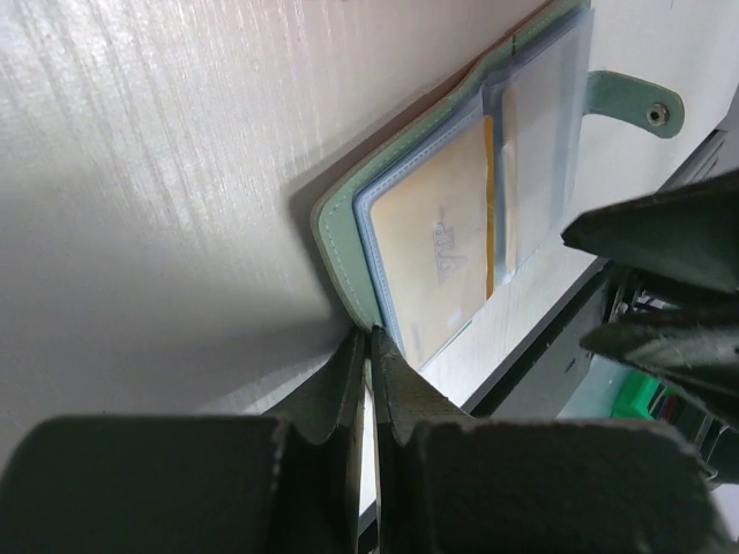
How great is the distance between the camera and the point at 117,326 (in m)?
0.09

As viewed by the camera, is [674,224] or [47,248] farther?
[674,224]

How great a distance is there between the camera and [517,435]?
32mm

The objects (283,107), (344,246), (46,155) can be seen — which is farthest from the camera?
(344,246)

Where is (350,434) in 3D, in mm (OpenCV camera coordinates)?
(-5, 27, 80)

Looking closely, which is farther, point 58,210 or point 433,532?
point 58,210

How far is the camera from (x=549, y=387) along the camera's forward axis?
1.254 ft

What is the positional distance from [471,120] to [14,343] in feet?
0.42

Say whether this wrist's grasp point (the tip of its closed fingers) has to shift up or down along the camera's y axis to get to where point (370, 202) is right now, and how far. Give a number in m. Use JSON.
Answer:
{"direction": "up", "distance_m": 0.038}

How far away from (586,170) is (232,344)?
235 mm

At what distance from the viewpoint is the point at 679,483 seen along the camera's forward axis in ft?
0.10

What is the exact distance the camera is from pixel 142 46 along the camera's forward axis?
0.244 ft

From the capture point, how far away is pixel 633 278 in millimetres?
420

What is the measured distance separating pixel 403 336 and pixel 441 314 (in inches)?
0.89

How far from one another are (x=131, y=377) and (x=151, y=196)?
1.56 inches

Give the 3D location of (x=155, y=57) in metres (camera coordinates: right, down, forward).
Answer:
(-0.038, -0.039, 0.076)

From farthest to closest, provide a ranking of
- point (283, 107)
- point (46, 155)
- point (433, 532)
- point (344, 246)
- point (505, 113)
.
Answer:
1. point (505, 113)
2. point (344, 246)
3. point (283, 107)
4. point (46, 155)
5. point (433, 532)

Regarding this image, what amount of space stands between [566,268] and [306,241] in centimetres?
23.9

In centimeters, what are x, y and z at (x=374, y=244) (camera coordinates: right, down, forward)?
(0.0, -1.1, 12.9)

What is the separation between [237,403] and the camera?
12.2cm

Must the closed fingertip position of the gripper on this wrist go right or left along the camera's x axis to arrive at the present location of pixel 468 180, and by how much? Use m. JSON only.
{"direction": "right", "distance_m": 0.033}

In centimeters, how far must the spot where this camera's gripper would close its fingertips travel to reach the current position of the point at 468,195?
5.7

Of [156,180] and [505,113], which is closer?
[156,180]

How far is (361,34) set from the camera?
0.11 metres

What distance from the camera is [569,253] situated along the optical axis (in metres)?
0.30

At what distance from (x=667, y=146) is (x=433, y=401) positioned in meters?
0.43

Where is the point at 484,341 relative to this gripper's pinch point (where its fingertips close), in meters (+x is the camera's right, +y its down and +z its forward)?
(0.061, 0.015, 0.097)
